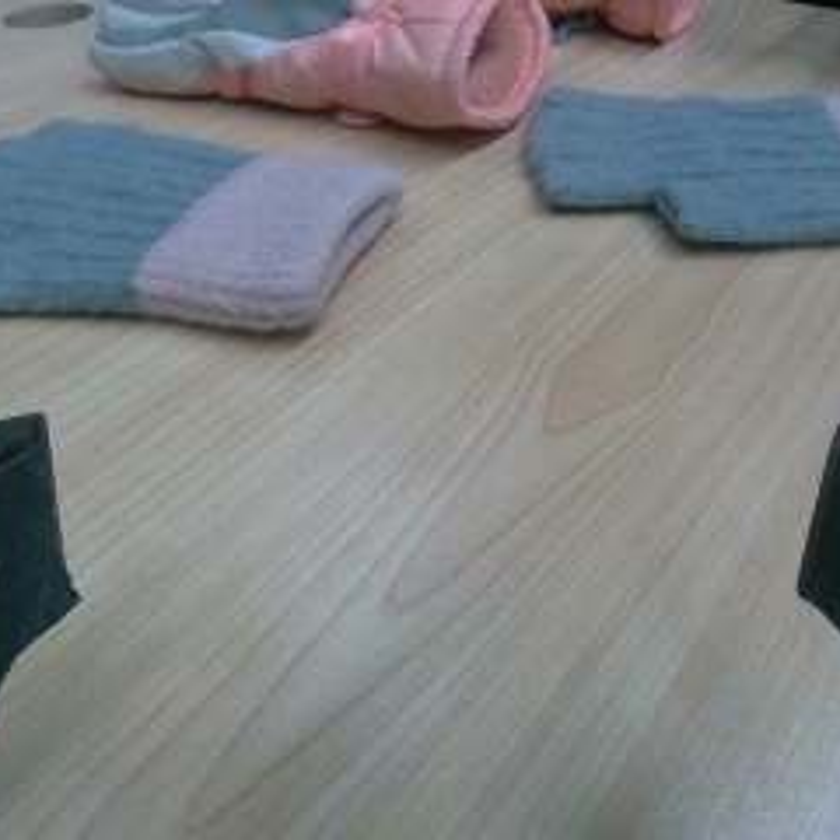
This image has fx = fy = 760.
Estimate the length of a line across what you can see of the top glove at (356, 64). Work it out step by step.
True span ≈ 18.9 cm
Edges: (96, 64), (544, 64)
Apparent span = 544 - 96 = 448 px
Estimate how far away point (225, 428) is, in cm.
17.9
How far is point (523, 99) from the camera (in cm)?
29.3
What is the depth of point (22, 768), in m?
0.12
